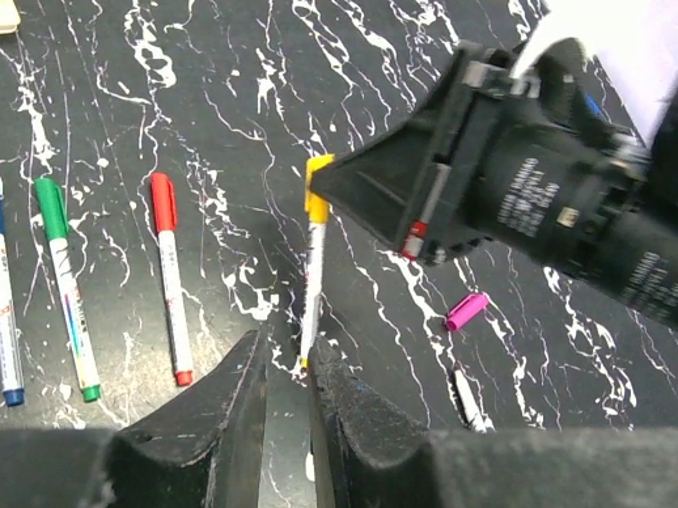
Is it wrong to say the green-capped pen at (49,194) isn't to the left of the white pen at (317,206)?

yes

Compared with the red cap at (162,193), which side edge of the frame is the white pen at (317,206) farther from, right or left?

left

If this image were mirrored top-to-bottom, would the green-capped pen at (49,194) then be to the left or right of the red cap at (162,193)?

left

